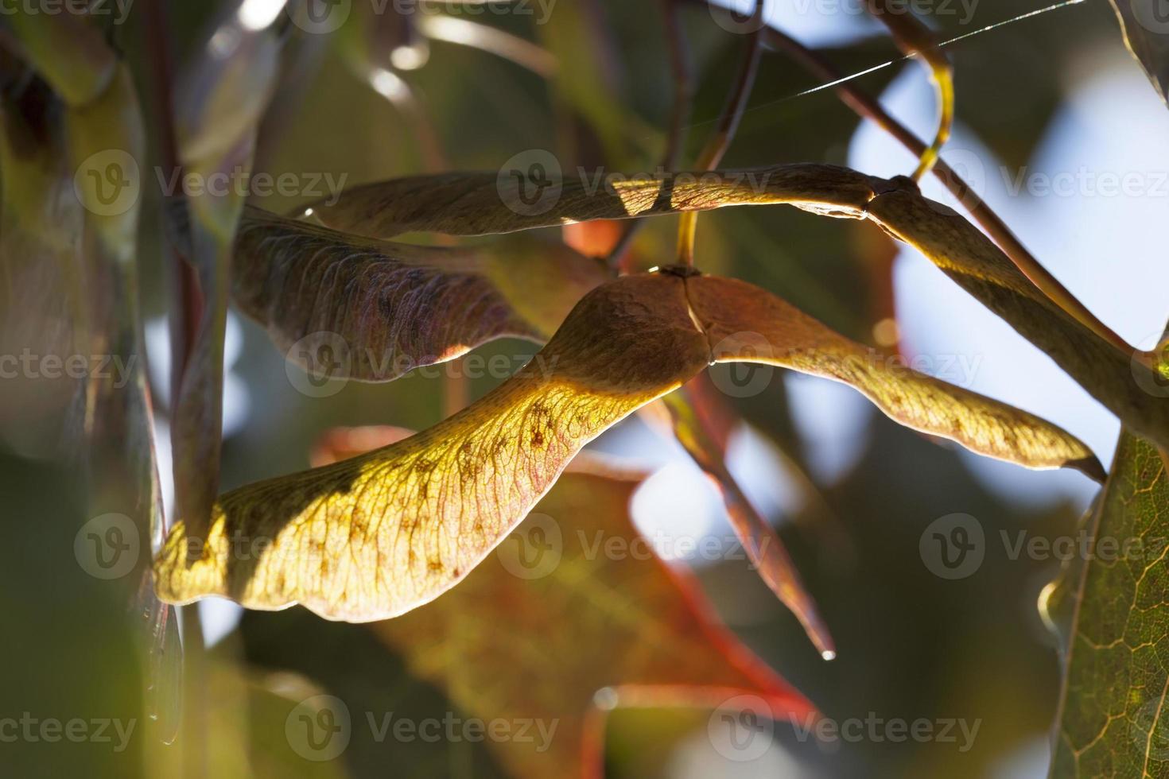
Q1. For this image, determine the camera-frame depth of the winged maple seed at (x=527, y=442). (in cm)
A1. 11.0 cm

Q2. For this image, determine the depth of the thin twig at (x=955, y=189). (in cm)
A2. 13.4 cm

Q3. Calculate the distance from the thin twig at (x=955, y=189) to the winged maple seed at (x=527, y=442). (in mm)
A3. 46 mm

